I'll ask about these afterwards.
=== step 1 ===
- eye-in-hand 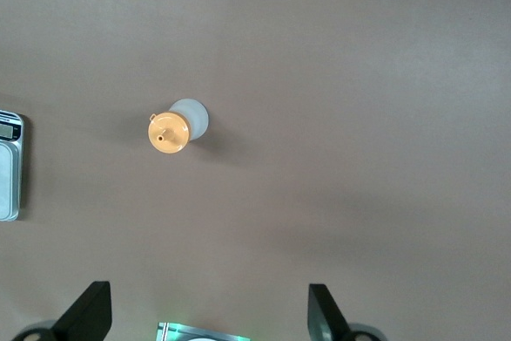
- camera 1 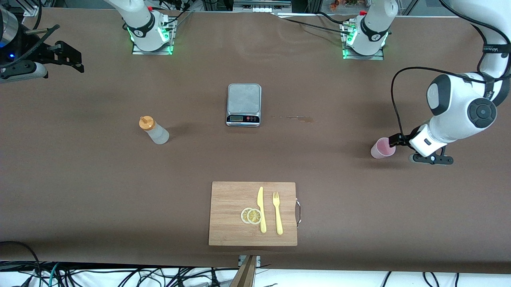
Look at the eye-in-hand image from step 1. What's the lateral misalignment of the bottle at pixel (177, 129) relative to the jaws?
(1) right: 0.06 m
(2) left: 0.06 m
(2) left: 0.06 m
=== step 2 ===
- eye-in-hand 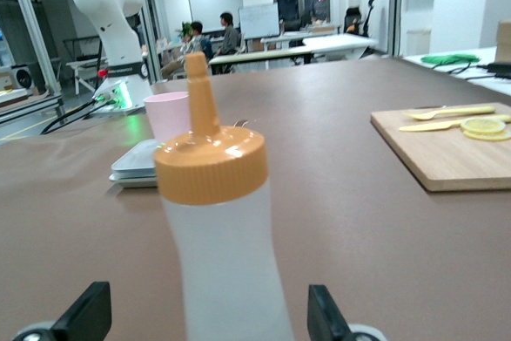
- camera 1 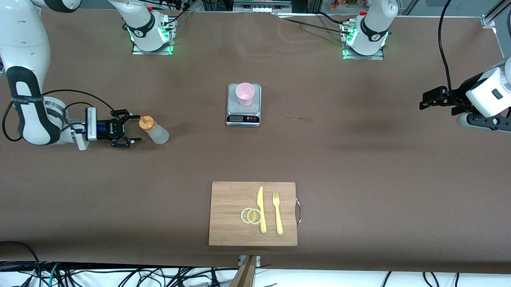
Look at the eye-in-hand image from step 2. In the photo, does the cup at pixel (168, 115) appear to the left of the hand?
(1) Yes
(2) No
(1) Yes
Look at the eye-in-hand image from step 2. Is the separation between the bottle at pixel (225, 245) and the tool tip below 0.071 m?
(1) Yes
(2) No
(1) Yes
